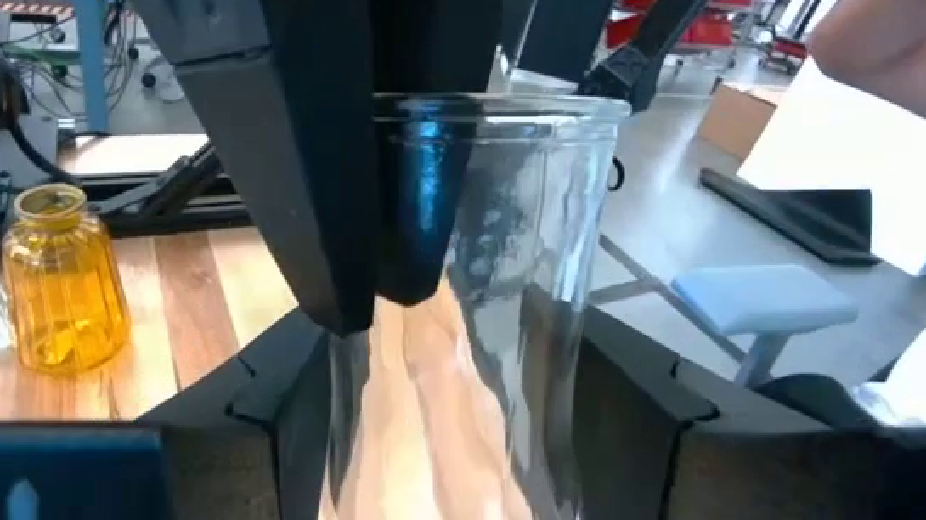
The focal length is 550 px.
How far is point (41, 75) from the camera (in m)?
2.36
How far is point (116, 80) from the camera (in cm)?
278.5
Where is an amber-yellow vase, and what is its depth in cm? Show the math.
Location: (67, 299)
Edge pixels: (42, 185), (81, 372)
Size in the image = √((81 - 42)² + (372 - 185)²) = 191 px
Physical size ≈ 11.7 cm
Distance from the camera = focal length × physical size / size in the image = 550 × 11.7 / 191 = 33.7 cm
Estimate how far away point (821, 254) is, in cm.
234.9
